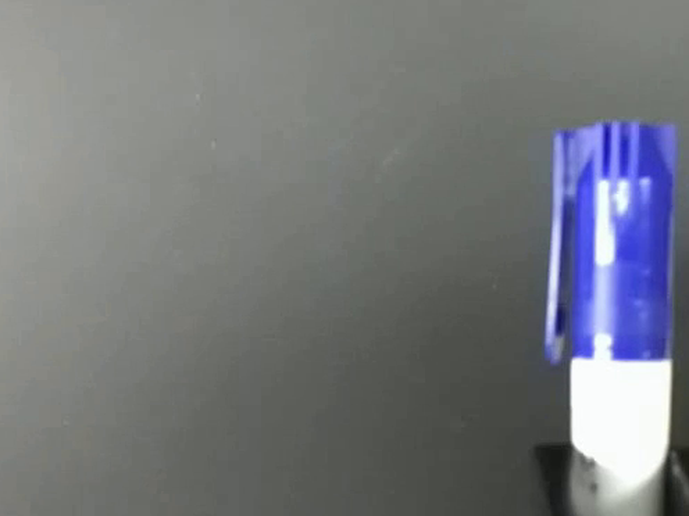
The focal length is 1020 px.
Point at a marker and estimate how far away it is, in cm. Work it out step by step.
Pixel: (609, 308)
Endpoints: (570, 379), (670, 381)
Span in pixels = √((670 - 570)² + (381 - 379)²) = 100 px
Actual span ≈ 1.6 cm
Depth = focal length · actual span / span in pixels = 1020 · 1.6 / 100 = 16.3 cm
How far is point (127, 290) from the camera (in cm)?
32.0
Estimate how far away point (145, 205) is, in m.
0.313
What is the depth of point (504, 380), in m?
0.322
